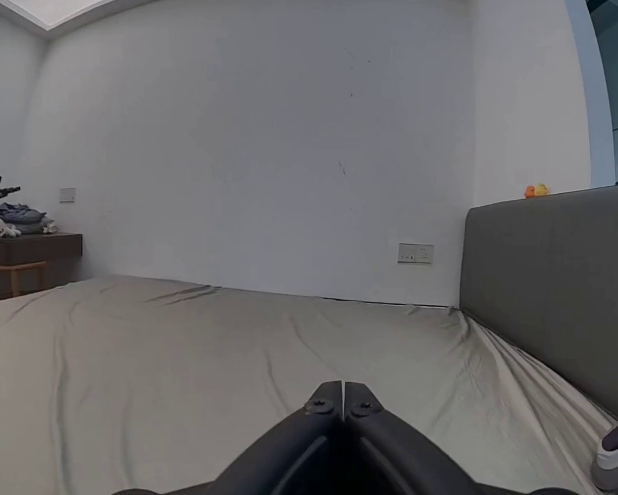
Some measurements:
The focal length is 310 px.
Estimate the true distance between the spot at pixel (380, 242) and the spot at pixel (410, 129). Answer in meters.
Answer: They're about 0.59 meters apart.
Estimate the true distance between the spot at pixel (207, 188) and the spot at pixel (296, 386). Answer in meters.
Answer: They're about 1.20 meters apart.
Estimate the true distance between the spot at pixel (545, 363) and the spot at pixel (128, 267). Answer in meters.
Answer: They're about 1.99 meters apart.
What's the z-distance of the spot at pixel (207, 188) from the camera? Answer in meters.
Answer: The spot at pixel (207, 188) sits about 1.54 meters away.
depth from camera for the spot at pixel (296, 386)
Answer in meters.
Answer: About 0.63 meters.
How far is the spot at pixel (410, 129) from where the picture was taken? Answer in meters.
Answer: The spot at pixel (410, 129) sits about 1.41 meters away.
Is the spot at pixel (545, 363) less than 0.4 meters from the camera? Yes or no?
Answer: no
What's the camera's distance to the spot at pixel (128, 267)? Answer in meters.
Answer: 1.62 meters.
